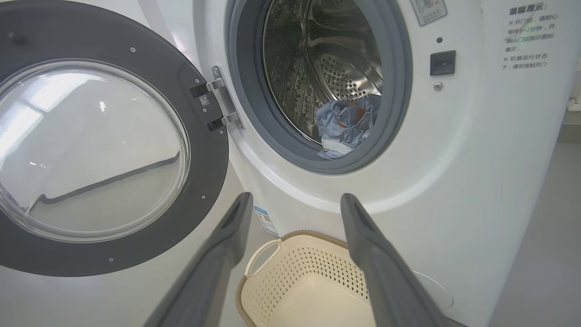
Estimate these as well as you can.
1. Using depth, how far is the surface at [114, 170] from the grey gasket at pixel [399, 91]? Answer in centimeters. Number only.
48.7
2. Using depth, how far is the surface at [87, 57] from the surface at [497, 26]? Answer in centimeters. Number only.
53.9
3. Using depth, how far is the surface at [40, 211] from the surface at [292, 263]? Answer in centimeters. Number only.
51.1
4. Using depth, how far is the surface at [533, 119] from the surface at [355, 293]? Answer in centimeters. Number only.
46.0
5. So how far away from us is the grey gasket at pixel [399, 91] in this picture? Answer in centimeters. Number only.
25.9
6. In this picture, how far from the camera is the surface at [497, 26]? Answer in centimeters. Number only.
16.6
7. depth check: the surface at [292, 263] vs the surface at [87, 57], which is farther
surface at [292, 263]
8. From where this photo was taken, how far away is the surface at [40, 211]? Answer in centimeters. Number only.
37.1
